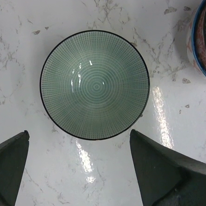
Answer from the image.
What's the minimum gripper opening that fits around the pale green bowl @ (95, 84)? 4.4 inches
Give me the range from the camera to the pale green bowl @ (95, 84). 9.1 inches
